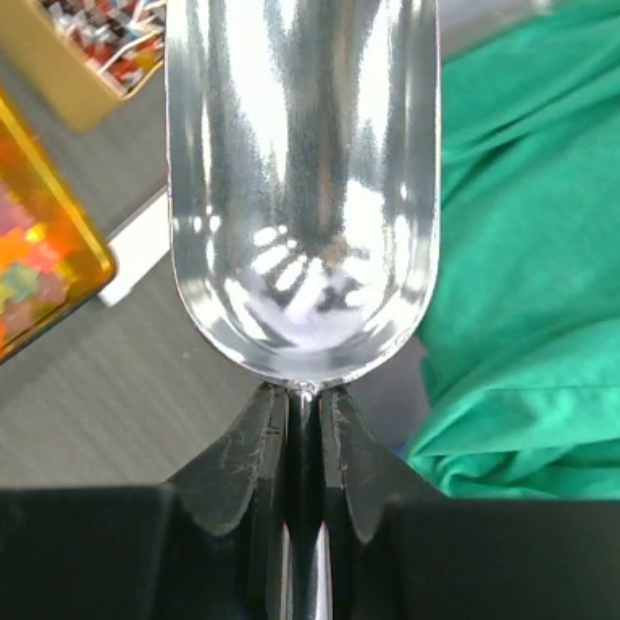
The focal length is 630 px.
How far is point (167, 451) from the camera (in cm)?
40.0
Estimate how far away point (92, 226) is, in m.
0.335
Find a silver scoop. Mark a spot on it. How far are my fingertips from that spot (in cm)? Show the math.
Where the fingertips would meet: pixel (305, 401), depth ≈ 14.9 cm
Silver scoop: pixel (302, 52), depth ≈ 13.7 cm
Forward = object depth - fingertip depth = 13.7 - 14.9 = -1.2 cm
Right of the fingertips ≈ 0.0 cm
Down from the fingertips ≈ -7.7 cm
Total distance = sqrt(forward^2 + right^2 + down^2) = sqrt((-1.2)^2 + 0.0^2 + (-7.7)^2) = 7.8 cm
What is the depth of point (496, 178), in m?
0.420
